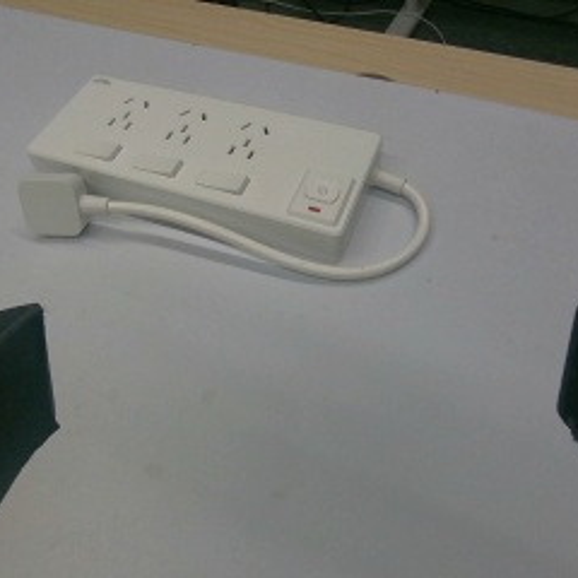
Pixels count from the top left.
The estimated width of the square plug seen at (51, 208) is 3 cm.
